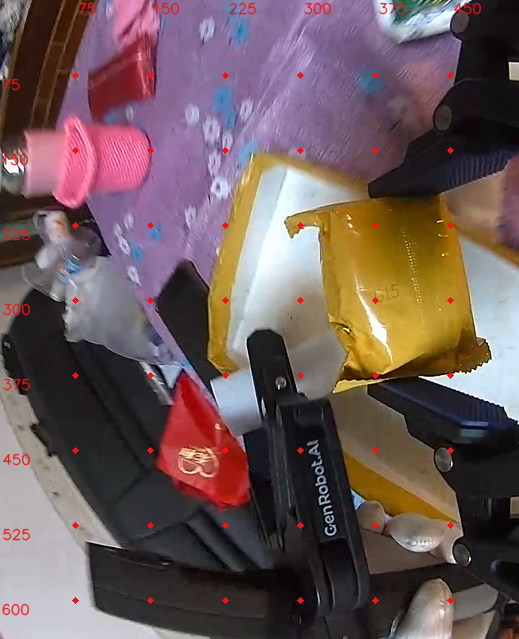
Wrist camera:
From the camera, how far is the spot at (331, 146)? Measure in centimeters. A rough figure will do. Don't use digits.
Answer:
twenty-one centimetres
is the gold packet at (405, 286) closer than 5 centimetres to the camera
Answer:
no
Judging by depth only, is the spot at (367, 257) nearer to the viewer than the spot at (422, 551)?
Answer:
yes
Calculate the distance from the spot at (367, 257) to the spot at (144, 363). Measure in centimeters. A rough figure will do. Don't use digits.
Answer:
one hundred seven centimetres
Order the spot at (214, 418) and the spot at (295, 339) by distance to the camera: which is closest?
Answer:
the spot at (295, 339)
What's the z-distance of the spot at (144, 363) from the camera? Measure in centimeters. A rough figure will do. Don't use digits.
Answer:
one hundred eight centimetres
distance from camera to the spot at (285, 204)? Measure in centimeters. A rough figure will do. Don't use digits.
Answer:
twenty-four centimetres
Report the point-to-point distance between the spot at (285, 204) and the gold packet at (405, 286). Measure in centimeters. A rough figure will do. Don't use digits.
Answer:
sixteen centimetres
